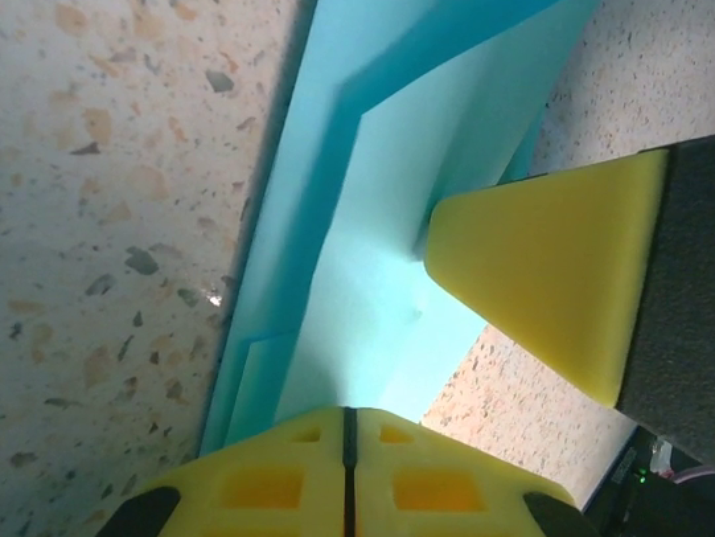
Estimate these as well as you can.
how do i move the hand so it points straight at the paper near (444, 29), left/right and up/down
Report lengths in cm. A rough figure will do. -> Right 2 centimeters / up 6 centimeters.
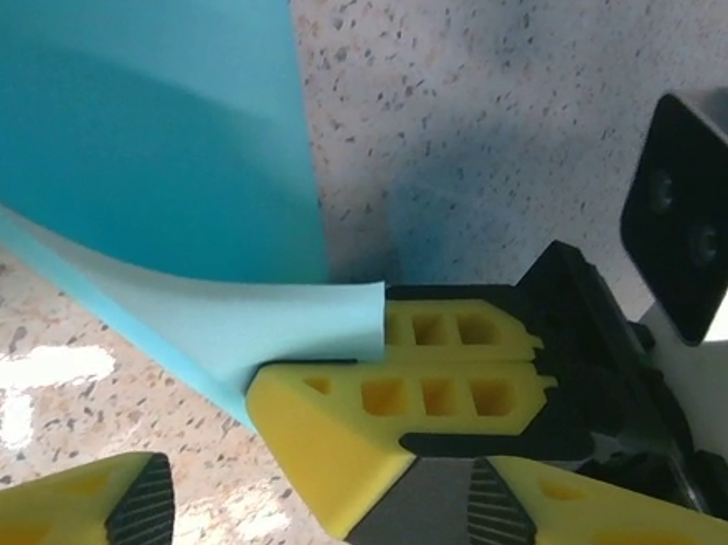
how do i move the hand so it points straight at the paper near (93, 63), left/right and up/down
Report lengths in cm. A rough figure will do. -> Left 4 centimeters / up 5 centimeters.
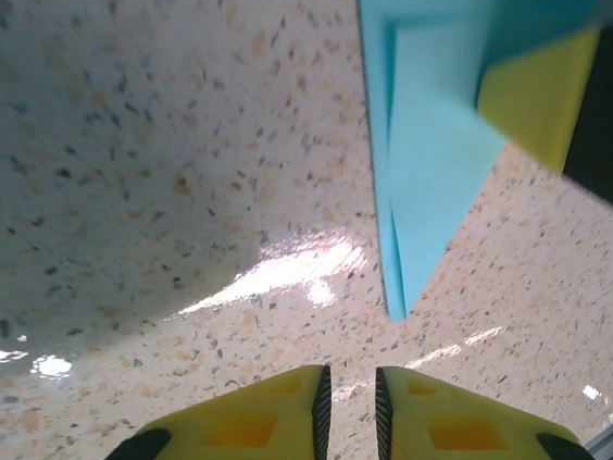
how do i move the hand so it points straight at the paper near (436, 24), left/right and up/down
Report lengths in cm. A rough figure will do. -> Right 2 centimeters / up 7 centimeters.
